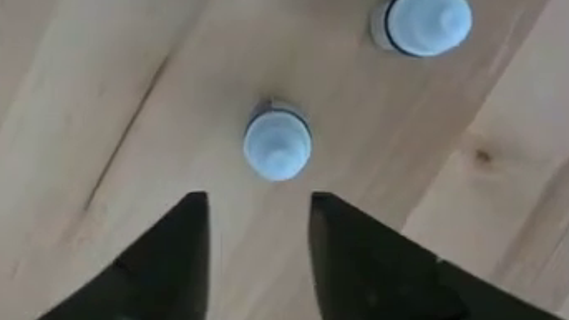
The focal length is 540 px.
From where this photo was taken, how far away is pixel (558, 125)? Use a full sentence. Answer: The camera is separated from pixel (558, 125) by 178 mm.
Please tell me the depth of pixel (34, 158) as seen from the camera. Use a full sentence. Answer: Judging by eye, pixel (34, 158) is 176 mm from the camera.
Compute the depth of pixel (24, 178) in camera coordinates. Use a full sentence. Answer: The image puts pixel (24, 178) at a depth of 177 mm.
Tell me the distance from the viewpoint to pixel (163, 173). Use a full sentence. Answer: The camera is separated from pixel (163, 173) by 178 mm.
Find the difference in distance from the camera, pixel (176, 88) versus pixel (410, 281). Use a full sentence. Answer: Seen from the camera, pixel (176, 88) lies further off than pixel (410, 281) by about 98 mm.
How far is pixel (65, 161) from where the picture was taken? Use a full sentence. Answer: The z-distance from the camera to pixel (65, 161) is 176 mm.
